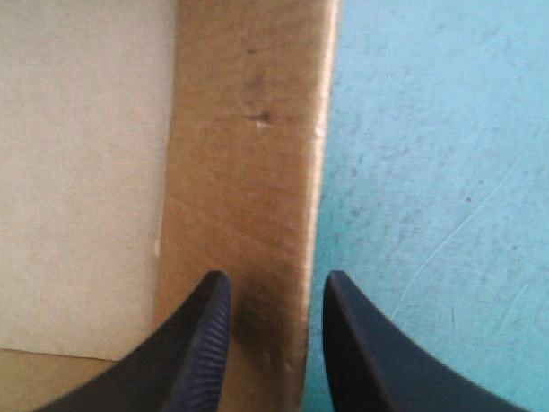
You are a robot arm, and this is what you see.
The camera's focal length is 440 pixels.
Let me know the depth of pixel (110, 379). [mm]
72 millimetres
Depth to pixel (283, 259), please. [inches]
4.3 inches
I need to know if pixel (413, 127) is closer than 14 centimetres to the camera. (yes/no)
no
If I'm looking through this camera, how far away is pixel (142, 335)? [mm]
214 millimetres
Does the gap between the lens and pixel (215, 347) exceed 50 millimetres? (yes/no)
yes
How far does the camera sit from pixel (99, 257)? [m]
0.209 metres
